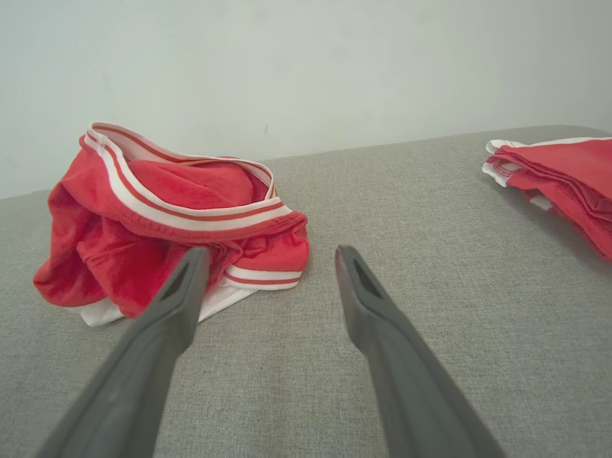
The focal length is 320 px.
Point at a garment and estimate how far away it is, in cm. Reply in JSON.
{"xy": [147, 201], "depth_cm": 17.7}
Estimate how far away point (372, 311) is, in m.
0.082
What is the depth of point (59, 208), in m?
0.190
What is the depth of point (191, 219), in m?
0.191
